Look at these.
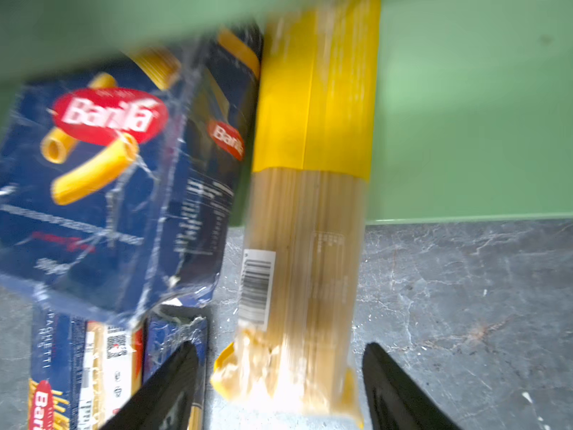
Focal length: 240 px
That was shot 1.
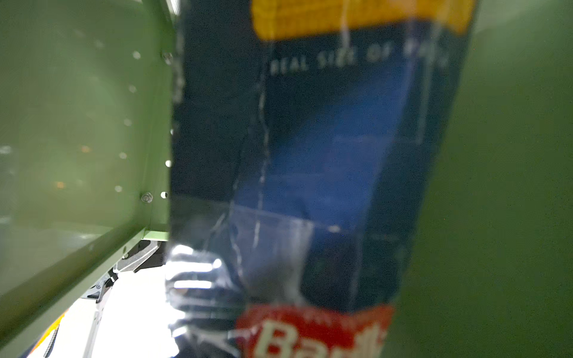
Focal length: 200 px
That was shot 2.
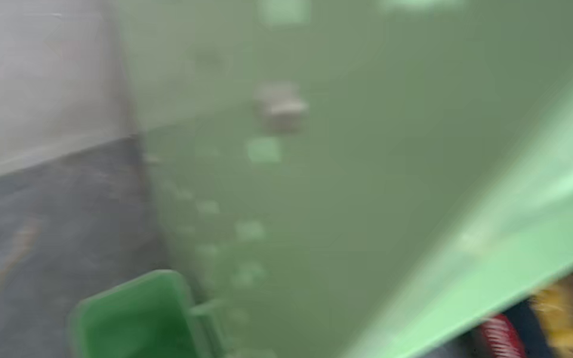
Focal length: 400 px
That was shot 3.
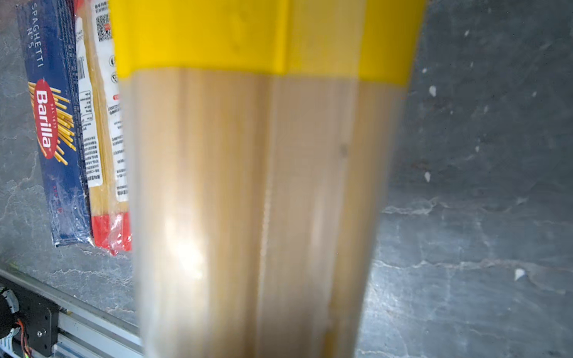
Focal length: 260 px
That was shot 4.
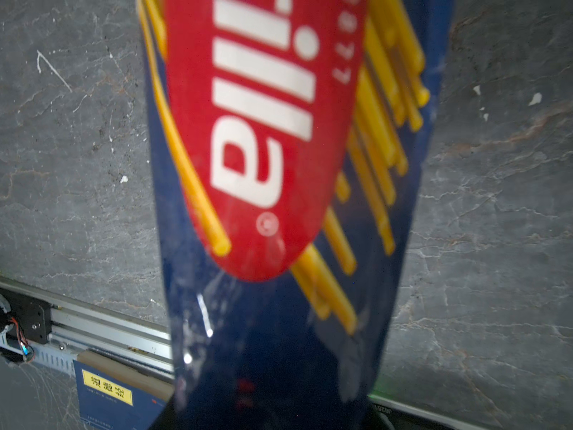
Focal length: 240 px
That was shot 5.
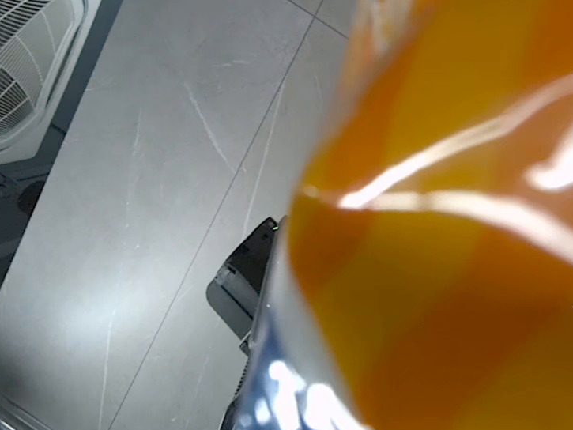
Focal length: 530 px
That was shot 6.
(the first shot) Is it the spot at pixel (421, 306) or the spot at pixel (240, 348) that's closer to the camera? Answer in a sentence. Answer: Looking at the spot at pixel (421, 306) and the spot at pixel (240, 348), what sits nearer the lens is the spot at pixel (240, 348).
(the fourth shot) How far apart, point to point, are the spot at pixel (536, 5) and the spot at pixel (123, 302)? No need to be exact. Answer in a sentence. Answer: The 3D distance between the spot at pixel (536, 5) and the spot at pixel (123, 302) comes to 432 millimeters.
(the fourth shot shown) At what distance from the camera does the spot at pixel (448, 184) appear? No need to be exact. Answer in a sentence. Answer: Judging by eye, the spot at pixel (448, 184) is 201 millimeters from the camera.
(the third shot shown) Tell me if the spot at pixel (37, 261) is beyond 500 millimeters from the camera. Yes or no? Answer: No
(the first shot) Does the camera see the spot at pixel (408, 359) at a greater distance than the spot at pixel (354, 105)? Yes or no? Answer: Yes
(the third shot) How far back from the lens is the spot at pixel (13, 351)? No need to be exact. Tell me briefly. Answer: The spot at pixel (13, 351) sits 273 millimeters from the camera.
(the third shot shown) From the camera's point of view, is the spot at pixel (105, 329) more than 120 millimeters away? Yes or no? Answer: Yes
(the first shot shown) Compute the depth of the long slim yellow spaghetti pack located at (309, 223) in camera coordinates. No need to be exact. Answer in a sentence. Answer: The range from the camera to the long slim yellow spaghetti pack located at (309, 223) is 134 millimeters.
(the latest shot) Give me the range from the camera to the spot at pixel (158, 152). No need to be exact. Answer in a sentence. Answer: The camera is separated from the spot at pixel (158, 152) by 778 millimeters.
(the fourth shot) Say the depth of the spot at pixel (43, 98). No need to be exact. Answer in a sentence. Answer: Along the camera's viewing axis, the spot at pixel (43, 98) is 248 millimeters out.
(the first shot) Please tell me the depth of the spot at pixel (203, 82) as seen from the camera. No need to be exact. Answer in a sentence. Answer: The spot at pixel (203, 82) has a depth from the camera of 131 millimeters.
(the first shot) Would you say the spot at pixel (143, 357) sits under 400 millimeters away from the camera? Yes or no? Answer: Yes
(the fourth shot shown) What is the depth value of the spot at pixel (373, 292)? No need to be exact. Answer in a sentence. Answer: The distance from the camera to the spot at pixel (373, 292) is 217 millimeters.
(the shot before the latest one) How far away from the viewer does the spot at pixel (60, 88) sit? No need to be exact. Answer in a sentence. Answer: The spot at pixel (60, 88) is at a depth of 304 millimeters.
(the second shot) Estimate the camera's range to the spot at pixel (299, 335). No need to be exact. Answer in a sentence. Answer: The estimated depth of the spot at pixel (299, 335) from the camera is 52 millimeters.
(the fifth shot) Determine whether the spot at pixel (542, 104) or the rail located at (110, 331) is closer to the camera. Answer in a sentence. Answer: Of the spot at pixel (542, 104) and the rail located at (110, 331), nearest the camera position is the spot at pixel (542, 104).
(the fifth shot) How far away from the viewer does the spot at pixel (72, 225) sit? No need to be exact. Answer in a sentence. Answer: The spot at pixel (72, 225) has a depth from the camera of 340 millimeters.
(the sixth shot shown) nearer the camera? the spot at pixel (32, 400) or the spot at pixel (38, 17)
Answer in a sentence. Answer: Looking at the spot at pixel (32, 400) and the spot at pixel (38, 17), what sits nearer the lens is the spot at pixel (32, 400).
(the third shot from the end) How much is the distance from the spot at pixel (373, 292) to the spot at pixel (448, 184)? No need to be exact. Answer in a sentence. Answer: The Euclidean distance from the spot at pixel (373, 292) to the spot at pixel (448, 184) measures 94 millimeters.
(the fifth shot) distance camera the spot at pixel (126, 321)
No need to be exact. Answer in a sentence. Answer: The distance from the camera to the spot at pixel (126, 321) is 352 millimeters.
